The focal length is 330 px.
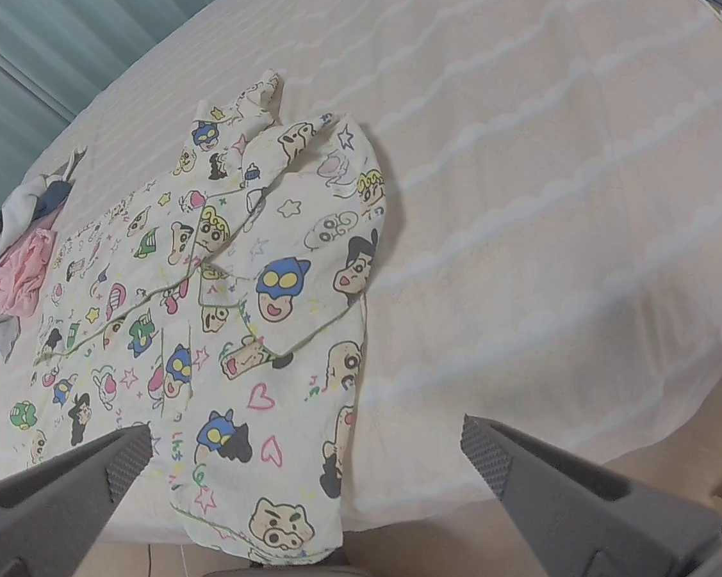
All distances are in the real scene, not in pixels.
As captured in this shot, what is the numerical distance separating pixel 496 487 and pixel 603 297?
16.2 cm

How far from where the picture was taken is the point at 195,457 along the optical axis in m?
0.23

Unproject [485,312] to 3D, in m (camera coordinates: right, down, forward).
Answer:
(0.082, 0.016, 0.215)

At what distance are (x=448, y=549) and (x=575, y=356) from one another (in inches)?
19.97

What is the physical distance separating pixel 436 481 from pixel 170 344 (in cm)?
26.7

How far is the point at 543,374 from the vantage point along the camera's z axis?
0.19 meters

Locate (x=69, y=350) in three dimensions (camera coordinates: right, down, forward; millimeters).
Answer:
(-395, 96, 345)

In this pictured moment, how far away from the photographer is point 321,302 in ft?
0.78

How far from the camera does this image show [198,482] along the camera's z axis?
218 mm

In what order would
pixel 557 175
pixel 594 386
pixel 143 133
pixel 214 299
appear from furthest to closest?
pixel 143 133 → pixel 214 299 → pixel 557 175 → pixel 594 386

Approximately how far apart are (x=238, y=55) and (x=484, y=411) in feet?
2.25

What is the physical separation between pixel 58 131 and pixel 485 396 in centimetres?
207.9

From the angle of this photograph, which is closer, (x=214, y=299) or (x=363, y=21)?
(x=214, y=299)

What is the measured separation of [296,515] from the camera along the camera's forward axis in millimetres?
202

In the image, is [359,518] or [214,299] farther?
[214,299]

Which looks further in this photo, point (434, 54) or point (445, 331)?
point (434, 54)

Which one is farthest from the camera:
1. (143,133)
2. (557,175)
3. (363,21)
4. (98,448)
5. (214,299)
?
(143,133)

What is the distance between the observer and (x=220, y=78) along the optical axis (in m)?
0.50

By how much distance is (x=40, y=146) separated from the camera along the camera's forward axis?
3.784 feet

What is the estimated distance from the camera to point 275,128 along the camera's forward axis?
0.32m

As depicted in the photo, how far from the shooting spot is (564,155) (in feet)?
0.72

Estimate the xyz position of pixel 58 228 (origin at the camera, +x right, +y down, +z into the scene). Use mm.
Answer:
(-682, -130, 551)

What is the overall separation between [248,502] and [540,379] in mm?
213
